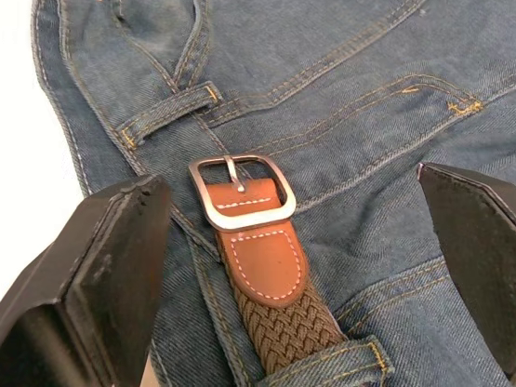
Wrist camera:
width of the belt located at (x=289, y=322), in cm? 3.3
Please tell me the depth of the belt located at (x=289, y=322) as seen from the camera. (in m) 0.137
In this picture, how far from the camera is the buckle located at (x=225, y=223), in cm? 15.3
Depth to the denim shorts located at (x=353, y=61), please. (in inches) 9.0
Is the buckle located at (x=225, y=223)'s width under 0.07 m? Yep.
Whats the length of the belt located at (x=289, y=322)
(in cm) 9.3
